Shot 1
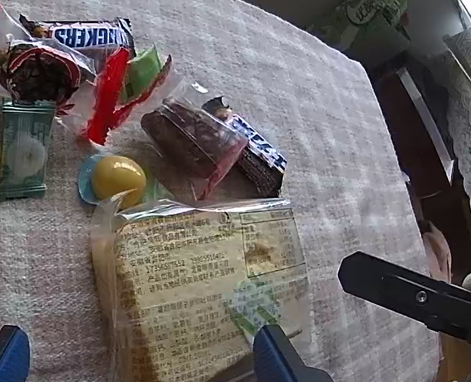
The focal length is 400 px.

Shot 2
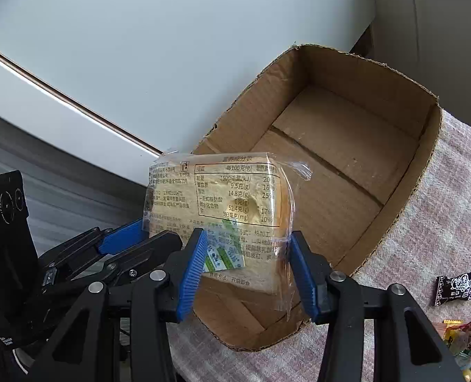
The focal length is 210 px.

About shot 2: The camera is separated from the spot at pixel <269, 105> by 22.2 cm.
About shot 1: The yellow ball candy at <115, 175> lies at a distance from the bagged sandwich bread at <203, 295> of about 7.1 cm.
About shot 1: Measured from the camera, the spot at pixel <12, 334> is 9.4 cm away.
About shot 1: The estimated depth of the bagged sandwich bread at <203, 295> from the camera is 17.4 cm.
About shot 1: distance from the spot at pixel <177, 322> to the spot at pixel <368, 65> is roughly 101.4 cm
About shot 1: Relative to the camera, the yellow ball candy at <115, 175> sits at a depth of 18.6 cm.
